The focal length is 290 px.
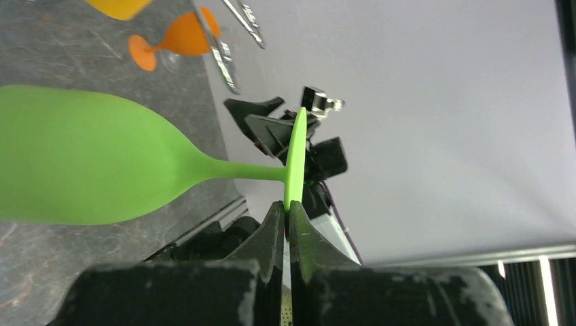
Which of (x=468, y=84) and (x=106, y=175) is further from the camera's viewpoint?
(x=468, y=84)

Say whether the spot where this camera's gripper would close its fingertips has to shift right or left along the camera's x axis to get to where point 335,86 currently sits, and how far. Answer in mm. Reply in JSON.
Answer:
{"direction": "right", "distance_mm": 127}

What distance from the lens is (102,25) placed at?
523 millimetres

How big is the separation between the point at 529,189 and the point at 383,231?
0.400 metres

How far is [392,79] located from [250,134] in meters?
0.487

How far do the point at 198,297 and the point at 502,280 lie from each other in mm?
4840

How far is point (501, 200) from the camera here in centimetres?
79.9

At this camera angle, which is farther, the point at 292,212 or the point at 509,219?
the point at 509,219

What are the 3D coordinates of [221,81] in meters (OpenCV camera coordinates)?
(-0.219, -0.254, 0.907)

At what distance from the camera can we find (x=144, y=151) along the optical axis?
6.04 inches

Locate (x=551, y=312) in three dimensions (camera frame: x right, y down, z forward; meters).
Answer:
(2.640, 1.512, 2.978)

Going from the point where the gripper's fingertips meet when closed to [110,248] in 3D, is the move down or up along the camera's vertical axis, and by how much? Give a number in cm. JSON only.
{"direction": "down", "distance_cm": 11.3}

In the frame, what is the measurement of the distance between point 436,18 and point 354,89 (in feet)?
0.894

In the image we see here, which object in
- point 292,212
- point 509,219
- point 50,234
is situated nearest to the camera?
point 292,212

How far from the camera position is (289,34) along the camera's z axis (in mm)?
856

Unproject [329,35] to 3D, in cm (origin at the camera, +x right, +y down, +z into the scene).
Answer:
(10.3, -36.5, 83.2)

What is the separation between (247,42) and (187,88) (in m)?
0.251

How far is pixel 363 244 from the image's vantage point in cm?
91.1

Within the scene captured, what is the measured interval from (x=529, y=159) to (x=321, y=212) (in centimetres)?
61.2

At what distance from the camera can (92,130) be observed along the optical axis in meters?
0.145

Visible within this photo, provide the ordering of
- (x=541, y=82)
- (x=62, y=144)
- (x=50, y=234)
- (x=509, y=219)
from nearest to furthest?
1. (x=62, y=144)
2. (x=50, y=234)
3. (x=541, y=82)
4. (x=509, y=219)

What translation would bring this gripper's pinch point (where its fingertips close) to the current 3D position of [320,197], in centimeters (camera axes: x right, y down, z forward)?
(5.6, 4.5, 41.1)

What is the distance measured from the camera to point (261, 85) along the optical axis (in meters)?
0.896

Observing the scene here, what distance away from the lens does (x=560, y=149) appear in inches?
29.42

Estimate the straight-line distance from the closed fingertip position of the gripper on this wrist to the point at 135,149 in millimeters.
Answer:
84

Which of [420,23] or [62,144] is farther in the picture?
[420,23]

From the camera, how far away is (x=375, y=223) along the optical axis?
0.891 m
